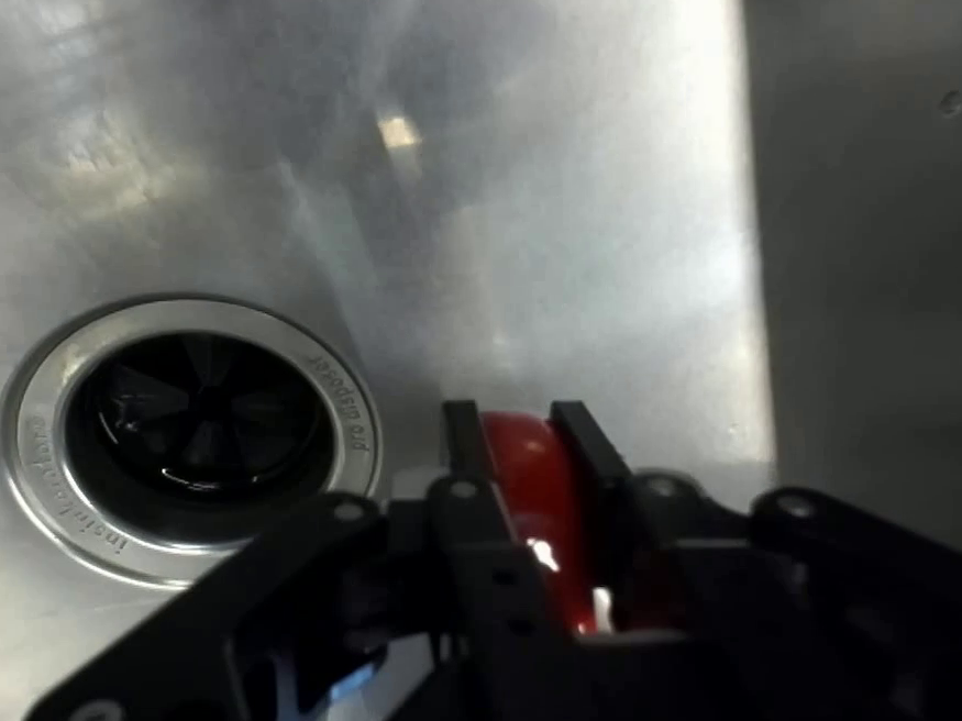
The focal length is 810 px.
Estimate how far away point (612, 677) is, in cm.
8.5
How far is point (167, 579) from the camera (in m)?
0.29
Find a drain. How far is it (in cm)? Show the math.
Pixel: (190, 417)
Endpoints: (24, 507), (333, 355)
Size in pixels = √((333 − 24)² + (507 − 355)²) = 344 px
Actual size ≈ 11.5 cm
Depth = focal length × actual size ÷ size in pixels = 810 × 11.5 ÷ 344 = 27.1 cm
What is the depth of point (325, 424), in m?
0.28
